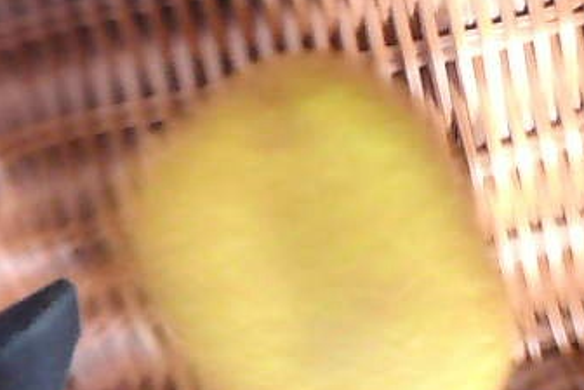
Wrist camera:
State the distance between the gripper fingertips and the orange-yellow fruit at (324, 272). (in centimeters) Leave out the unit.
1.2
